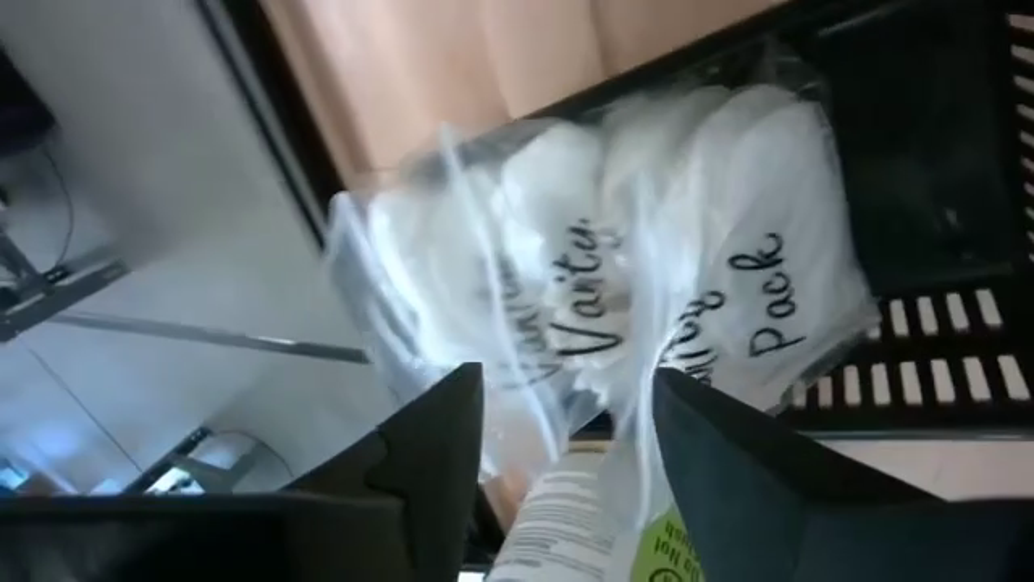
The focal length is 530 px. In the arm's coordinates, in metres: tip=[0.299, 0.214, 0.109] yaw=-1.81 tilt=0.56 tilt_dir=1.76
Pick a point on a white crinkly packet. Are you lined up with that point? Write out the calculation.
White crinkly packet: pixel (647, 267)
Spot straight below the gripper: (619, 318)
Error right in the picture ≈ 0.005 m
Error up in the picture ≈ 0.016 m
Picture right, in the arm's axes = (cos(yaw), sin(yaw)) = (cos(-1.81), sin(-1.81)) = (-0.237, -0.972)
Picture up, in the arm's axes = (-sin(yaw), cos(yaw)) = (0.972, -0.237)
Move = error right × picture right + error up × picture up = 0.005 × (-0.237, -0.972) + 0.016 × (0.972, -0.237) = (0.014, -0.009) m
Target = tip + move = (0.299, 0.214) + (0.014, -0.009) = (0.313, 0.205) m
Distance to move = √(0.014² + (-0.009)²) = 0.017 m
Lined up (within 0.02 m)? 0.017 < 0.02, so yes
